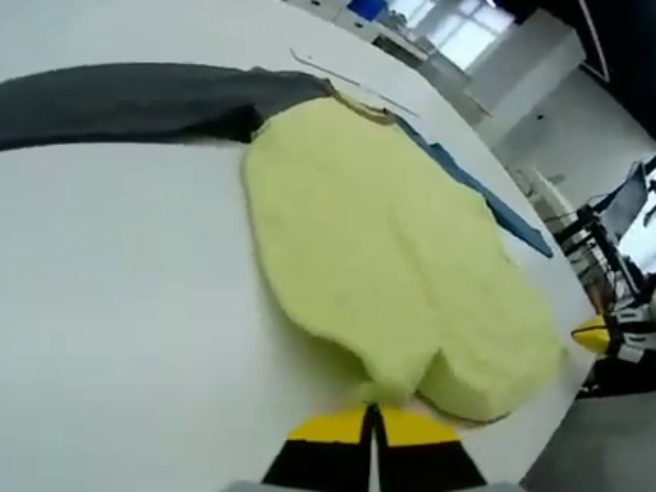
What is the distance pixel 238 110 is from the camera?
0.754ft

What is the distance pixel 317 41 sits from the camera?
0.591m

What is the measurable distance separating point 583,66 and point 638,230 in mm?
2896

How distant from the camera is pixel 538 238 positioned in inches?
22.85

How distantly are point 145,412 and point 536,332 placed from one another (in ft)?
1.208

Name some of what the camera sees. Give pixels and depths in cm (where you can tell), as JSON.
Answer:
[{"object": "garment", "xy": [384, 252], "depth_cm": 23.3}, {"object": "blue sleeve", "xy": [484, 191]}, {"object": "grey sleeve", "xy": [96, 102]}, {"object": "white tabletop", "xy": [66, 328]}]

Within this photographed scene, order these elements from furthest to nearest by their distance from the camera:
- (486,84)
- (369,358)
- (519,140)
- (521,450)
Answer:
(519,140), (486,84), (521,450), (369,358)

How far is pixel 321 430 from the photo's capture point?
9.1 cm

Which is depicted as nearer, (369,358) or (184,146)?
(369,358)

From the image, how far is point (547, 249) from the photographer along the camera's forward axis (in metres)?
0.581

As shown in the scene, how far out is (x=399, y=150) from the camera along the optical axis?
1.293 ft

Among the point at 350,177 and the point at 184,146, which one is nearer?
the point at 184,146

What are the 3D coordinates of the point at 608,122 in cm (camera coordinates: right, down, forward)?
(419.4, -207.5, 326.5)

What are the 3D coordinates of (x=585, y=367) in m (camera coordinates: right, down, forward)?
(0.398, 0.186, 0.355)

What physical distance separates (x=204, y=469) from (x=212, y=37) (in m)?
0.457

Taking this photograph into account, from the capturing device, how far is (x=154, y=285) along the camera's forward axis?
13.5cm

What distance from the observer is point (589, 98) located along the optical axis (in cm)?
344.3

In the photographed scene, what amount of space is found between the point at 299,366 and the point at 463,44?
6.166m
